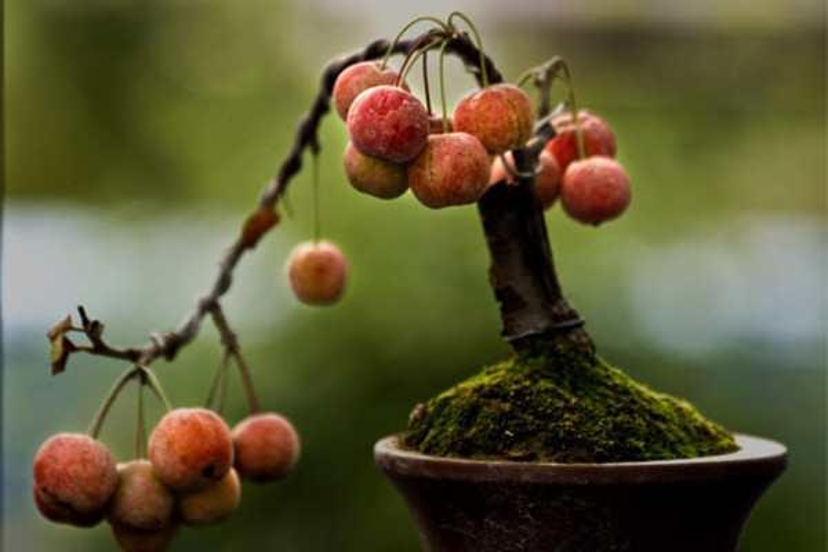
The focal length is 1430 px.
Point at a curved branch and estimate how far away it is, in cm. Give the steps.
Position in the image: (265, 202)
Edge pixels: (62, 359), (451, 32)
Size in pixels = √((451 - 62)² + (359 - 32)²) = 508 px
True size ≈ 14.3 cm
Depth = focal length × true size / size in pixels = 1430 × 14.3 / 508 = 40.3 cm
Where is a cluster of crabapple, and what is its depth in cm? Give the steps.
Position in the image: (471, 146)
Edge pixels: (338, 113), (628, 180)
Size in pixels = √((628 - 338)² + (180 - 113)²) = 298 px
True size ≈ 6.9 cm
Depth = focal length × true size / size in pixels = 1430 × 6.9 / 298 = 33.1 cm
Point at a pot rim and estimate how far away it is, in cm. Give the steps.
Position in the image: (581, 475)
Edge pixels: (378, 467), (784, 467)
Size in pixels = 784 - 378 = 406 px
True size ≈ 9.4 cm
Depth = focal length × true size / size in pixels = 1430 × 9.4 / 406 = 33.1 cm
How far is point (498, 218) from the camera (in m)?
0.375
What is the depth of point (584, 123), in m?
0.394
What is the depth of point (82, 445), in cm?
35.9
